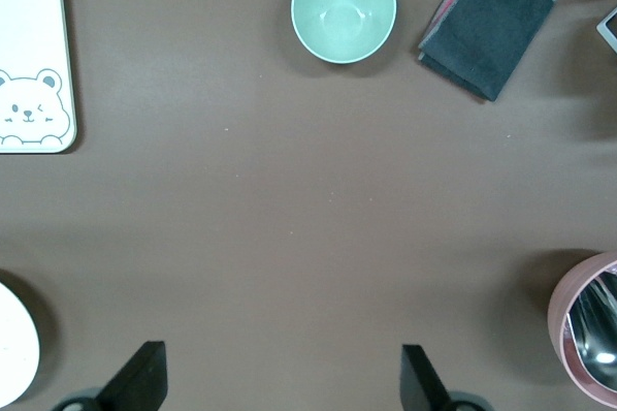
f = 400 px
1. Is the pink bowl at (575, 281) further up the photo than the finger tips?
yes
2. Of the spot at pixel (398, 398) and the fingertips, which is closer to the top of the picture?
the fingertips
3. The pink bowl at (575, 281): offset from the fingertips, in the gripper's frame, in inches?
right: 12.8 inches, then down: 2.5 inches, then forward: 11.8 inches
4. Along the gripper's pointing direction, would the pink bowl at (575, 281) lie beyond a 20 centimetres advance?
yes
